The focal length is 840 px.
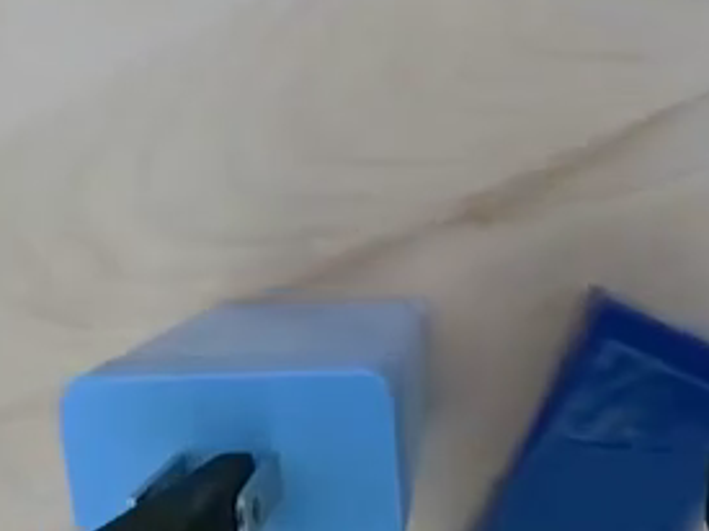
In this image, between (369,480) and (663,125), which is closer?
(369,480)

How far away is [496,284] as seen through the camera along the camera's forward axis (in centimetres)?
15.2

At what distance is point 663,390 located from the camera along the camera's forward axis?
0.136 metres

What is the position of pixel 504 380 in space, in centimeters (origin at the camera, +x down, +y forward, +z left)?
(2.2, 15.5, -2.8)

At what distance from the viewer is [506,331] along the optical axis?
0.153 m

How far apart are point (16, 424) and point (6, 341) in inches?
0.68

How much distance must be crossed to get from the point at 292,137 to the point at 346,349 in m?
0.052

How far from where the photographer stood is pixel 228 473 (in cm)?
9.8

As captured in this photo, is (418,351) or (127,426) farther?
(418,351)

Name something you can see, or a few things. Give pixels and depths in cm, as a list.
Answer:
- dark blue block [617, 475]: 13.9 cm
- light blue block [256, 434]: 10.7 cm

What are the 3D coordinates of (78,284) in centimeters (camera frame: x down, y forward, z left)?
(0.4, 16.4, 5.3)

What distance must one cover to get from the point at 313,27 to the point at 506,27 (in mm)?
33

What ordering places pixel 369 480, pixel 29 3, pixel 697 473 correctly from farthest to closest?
pixel 29 3
pixel 697 473
pixel 369 480

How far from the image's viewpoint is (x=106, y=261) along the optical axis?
6.40 inches

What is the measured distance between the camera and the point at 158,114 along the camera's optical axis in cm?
15.6

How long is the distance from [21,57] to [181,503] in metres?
0.104

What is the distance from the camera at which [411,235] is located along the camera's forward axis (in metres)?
0.153

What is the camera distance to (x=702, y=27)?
140mm
